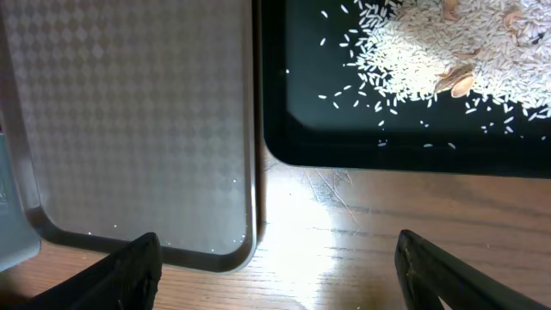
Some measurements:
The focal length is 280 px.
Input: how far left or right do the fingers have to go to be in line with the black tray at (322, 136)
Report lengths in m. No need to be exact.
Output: Right by 0.04 m.
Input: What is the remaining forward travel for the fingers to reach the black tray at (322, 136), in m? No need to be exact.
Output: 0.15 m.
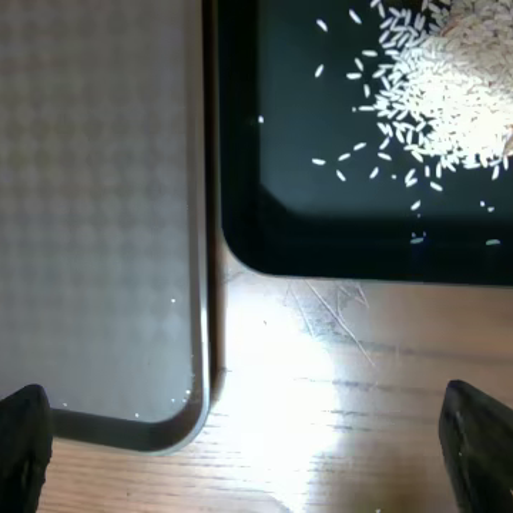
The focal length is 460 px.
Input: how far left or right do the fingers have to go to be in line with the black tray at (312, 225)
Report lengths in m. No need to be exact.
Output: Right by 0.04 m.
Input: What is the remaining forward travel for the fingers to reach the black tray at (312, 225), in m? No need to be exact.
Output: 0.15 m.
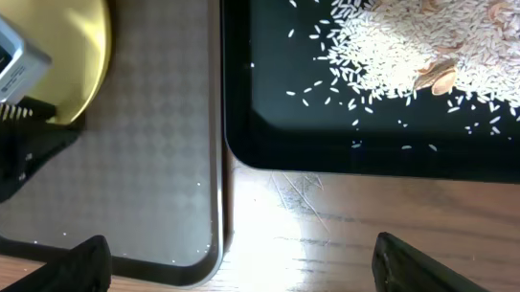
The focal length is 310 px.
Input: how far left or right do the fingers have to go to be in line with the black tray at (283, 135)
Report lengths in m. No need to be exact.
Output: Right by 0.04 m.
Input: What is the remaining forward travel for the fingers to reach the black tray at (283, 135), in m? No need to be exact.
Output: 0.15 m.
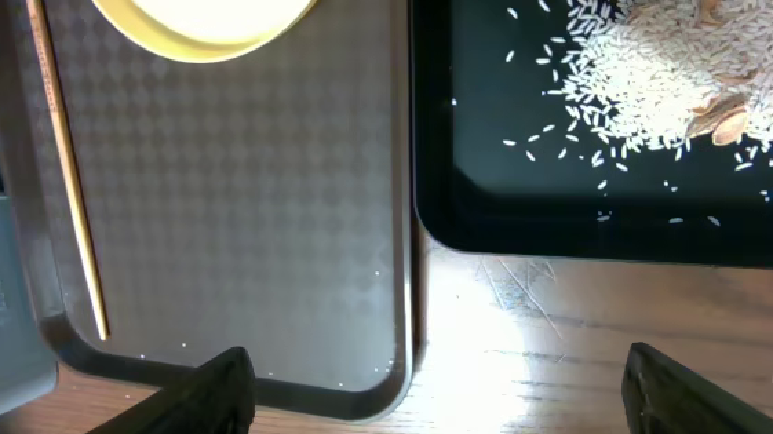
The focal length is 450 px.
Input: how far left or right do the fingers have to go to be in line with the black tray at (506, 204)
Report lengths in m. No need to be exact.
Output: Right by 0.04 m.
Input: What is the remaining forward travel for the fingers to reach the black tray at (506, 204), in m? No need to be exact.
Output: 0.15 m.
